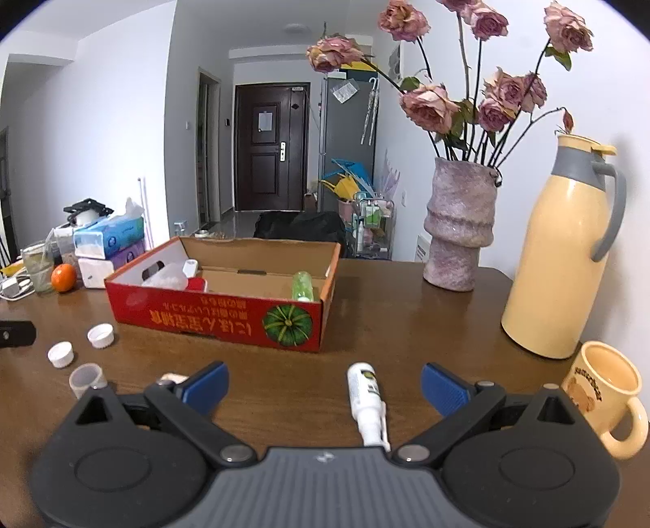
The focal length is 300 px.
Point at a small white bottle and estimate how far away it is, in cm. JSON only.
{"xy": [366, 399], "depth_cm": 26.4}
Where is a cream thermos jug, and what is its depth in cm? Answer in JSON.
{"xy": [564, 251], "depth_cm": 30.3}
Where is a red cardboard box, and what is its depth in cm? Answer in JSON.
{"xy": [219, 314], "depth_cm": 35.6}
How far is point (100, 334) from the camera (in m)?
0.338
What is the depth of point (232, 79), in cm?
377.2
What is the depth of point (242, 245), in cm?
56.0
